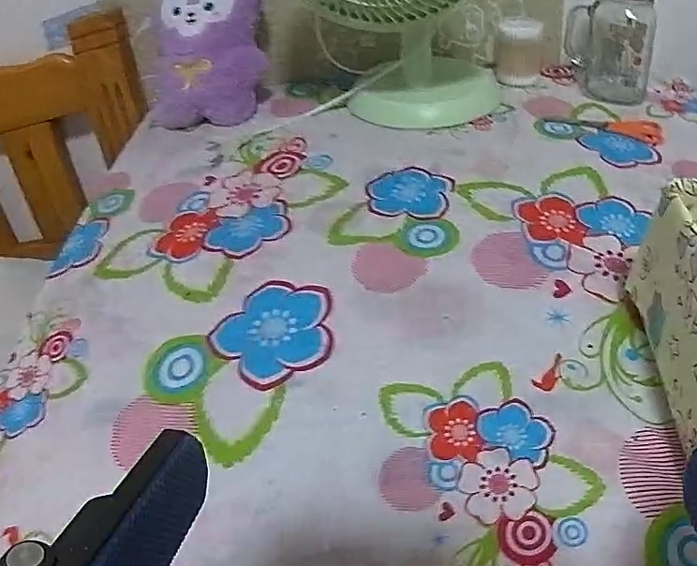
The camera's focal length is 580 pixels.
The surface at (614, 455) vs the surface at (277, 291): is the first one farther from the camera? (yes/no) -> No.
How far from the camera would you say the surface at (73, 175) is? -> 77.2 centimeters.
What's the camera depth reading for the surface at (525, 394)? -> 30.9 centimeters.
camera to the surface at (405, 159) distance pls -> 52.3 centimeters.
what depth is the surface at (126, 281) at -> 43.7 centimeters.
